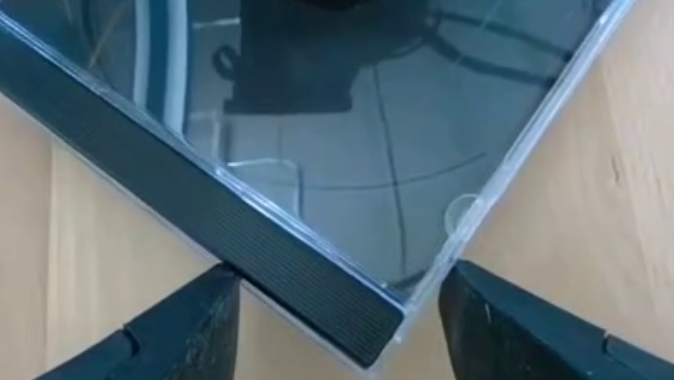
The estimated depth of the point at (476, 59) from the camera is fourteen centimetres.
The point at (78, 304) lies at a distance from the point at (6, 125) of about six centimetres.
The point at (78, 304) lies at roughly thirteen centimetres from the camera.
The vector from the point at (607, 126) to the point at (468, 40) has a length of four centimetres.
